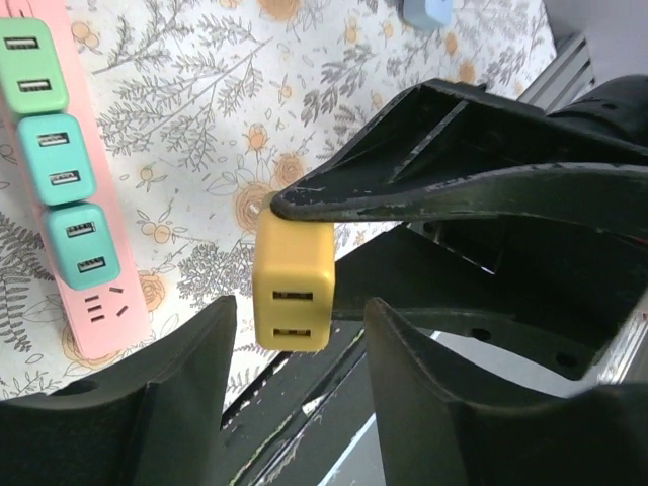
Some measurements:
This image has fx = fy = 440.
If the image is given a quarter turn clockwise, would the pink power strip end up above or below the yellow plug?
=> above
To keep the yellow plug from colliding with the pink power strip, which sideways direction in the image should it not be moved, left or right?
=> left
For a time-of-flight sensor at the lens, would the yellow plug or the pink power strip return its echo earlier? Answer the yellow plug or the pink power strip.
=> the yellow plug
